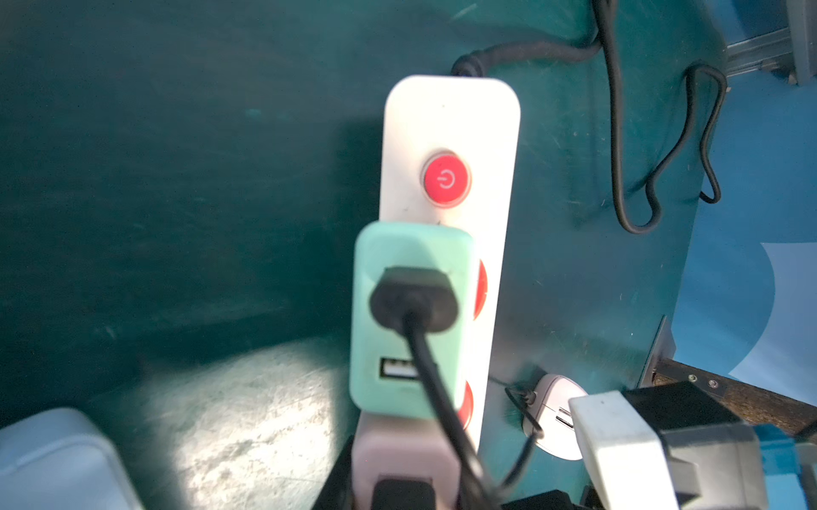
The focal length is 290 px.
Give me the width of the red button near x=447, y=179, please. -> 1.4 centimeters
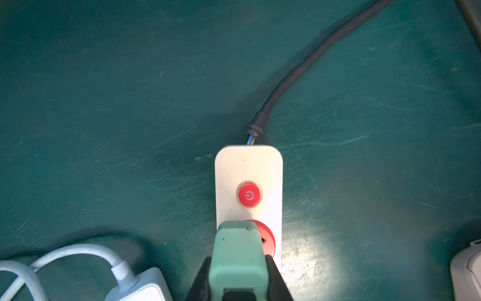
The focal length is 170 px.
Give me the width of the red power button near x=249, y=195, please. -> 1.5 centimeters
